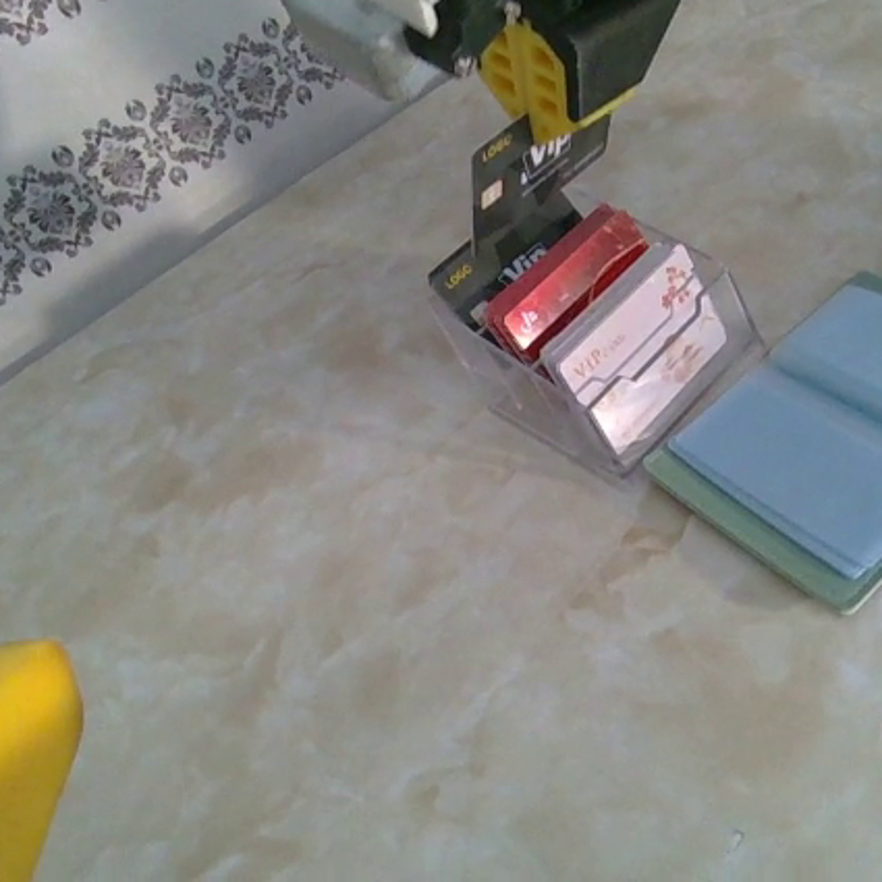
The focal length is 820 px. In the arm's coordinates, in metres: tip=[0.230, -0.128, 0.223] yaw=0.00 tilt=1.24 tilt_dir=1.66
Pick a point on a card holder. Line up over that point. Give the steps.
Card holder: pixel (862, 436)
Spot straight below the gripper: below the picture
Gap right in the picture ~ 0.109 m
Gap up in the picture ~ 0.180 m
Picture right, in the arm's axes = (cos(yaw), sin(yaw)) = (cos(0.00), sin(0.00)) = (1.000, 0.000)
Picture up, in the arm's axes = (-sin(yaw), cos(yaw)) = (0.000, 1.000)
Move = gap right * picture right + gap up * picture up = 0.109 * (1.000, 0.000) + 0.180 * (0.000, 1.000) = (0.109, 0.180) m
Goal = tip + move = (0.230, -0.128) + (0.109, 0.180) = (0.339, 0.052) m
Length of the move = sqrt(0.109**2 + 0.180**2) = 0.210 m
Lined up already (within 0.02 m)? 0.210 >= 0.02, so no
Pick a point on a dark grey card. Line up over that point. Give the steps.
Dark grey card: pixel (536, 177)
Spot straight below the gripper: below the picture
Gap right in the picture ~ -0.001 m
Gap up in the picture ~ 0.266 m
Picture right, in the arm's axes = (cos(yaw), sin(yaw)) = (cos(0.00), sin(0.00)) = (1.000, 0.000)
Picture up, in the arm's axes = (-sin(yaw), cos(yaw)) = (0.000, 1.000)
Move = gap right * picture right + gap up * picture up = -0.001 * (1.000, 0.000) + 0.266 * (0.000, 1.000) = (-0.001, 0.266) m
Goal = tip + move = (0.230, -0.128) + (-0.001, 0.266) = (0.229, 0.138) m
Length of the move = sqrt((-0.001)**2 + 0.266**2) = 0.266 m
Lined up already (within 0.02 m)? 0.266 >= 0.02, so no
